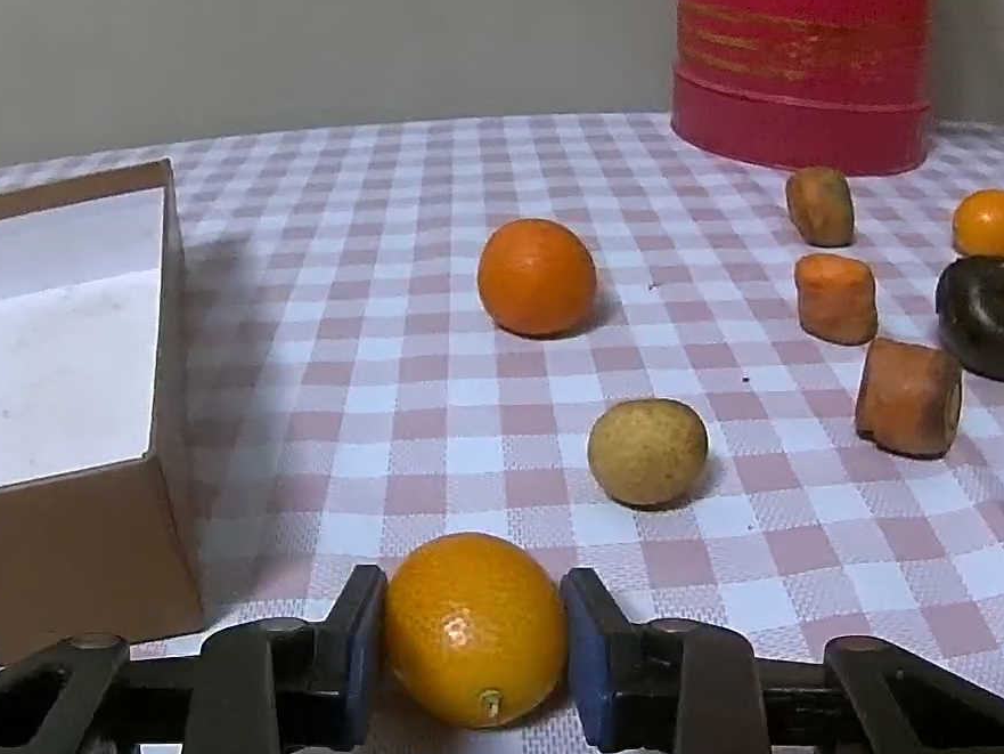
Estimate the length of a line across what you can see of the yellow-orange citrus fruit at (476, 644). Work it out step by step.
Real size ≈ 3.4 cm
Edge pixels: (476, 533), (476, 729)
Size in pixels = 729 − 533 = 196 px
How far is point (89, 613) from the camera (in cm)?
16.0
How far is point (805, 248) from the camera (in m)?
0.330
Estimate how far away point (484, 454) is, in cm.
22.4
